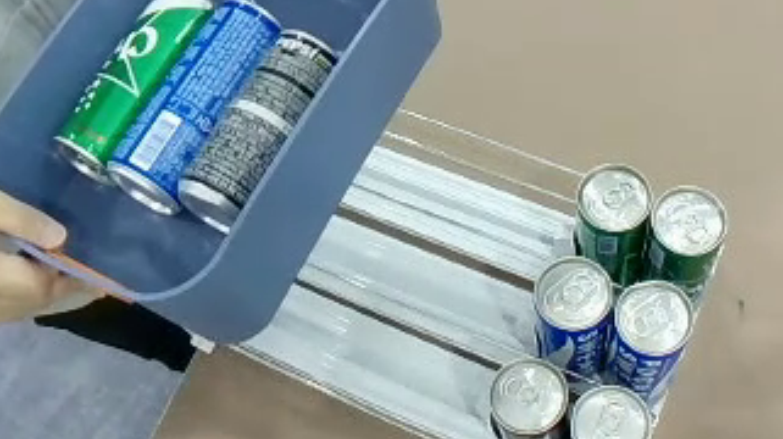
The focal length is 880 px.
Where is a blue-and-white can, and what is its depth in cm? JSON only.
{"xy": [171, 130], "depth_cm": 48.2}
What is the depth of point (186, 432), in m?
0.692
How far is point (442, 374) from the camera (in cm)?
69.3
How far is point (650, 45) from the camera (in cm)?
81.7
